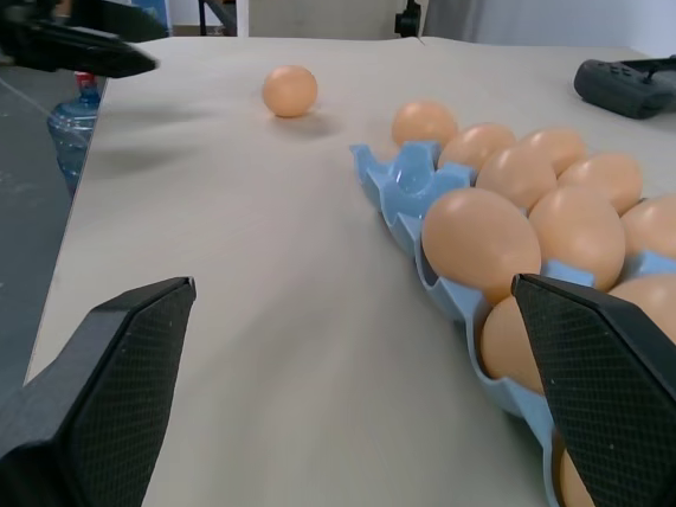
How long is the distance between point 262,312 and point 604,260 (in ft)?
0.490

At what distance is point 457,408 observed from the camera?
0.579 ft

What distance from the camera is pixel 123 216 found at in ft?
0.853

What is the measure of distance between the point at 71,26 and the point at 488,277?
0.323m

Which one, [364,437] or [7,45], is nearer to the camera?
[364,437]

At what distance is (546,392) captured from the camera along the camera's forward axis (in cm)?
9.0

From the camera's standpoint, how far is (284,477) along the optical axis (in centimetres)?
14.9

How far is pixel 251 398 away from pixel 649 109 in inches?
19.94

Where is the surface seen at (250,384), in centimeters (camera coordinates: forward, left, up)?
(17.7, 3.3, -5.0)

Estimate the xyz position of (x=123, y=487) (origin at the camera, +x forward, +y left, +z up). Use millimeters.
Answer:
(66, 31, -34)

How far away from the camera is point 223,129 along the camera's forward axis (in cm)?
36.7

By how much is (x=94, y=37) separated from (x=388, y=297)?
26.4 cm

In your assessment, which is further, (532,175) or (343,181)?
(343,181)

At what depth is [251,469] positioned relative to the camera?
150mm

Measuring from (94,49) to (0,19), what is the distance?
0.052 metres

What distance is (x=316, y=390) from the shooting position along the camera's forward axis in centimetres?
17.7

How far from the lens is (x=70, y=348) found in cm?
6.7

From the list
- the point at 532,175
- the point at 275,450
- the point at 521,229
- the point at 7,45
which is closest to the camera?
the point at 275,450

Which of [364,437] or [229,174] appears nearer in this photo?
[364,437]

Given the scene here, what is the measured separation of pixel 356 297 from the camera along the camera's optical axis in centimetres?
22.1

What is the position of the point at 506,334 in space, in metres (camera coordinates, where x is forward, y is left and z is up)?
(0.161, -0.058, -0.028)

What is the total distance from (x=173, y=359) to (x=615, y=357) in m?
0.076

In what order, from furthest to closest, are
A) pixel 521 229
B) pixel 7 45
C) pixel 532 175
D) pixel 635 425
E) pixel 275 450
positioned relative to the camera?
pixel 7 45 → pixel 532 175 → pixel 521 229 → pixel 275 450 → pixel 635 425
